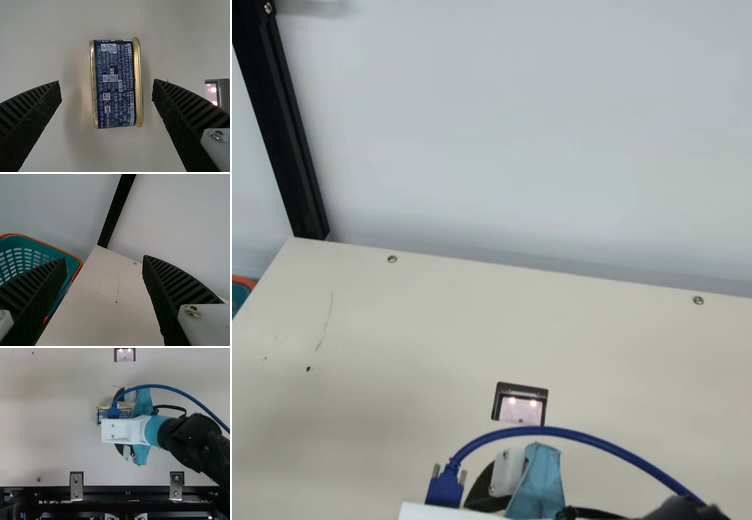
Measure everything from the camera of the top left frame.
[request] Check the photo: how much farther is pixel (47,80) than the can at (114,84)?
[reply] 3.6 centimetres
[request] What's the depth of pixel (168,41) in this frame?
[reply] 21.1 centimetres
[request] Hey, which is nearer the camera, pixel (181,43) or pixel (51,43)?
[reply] pixel (51,43)
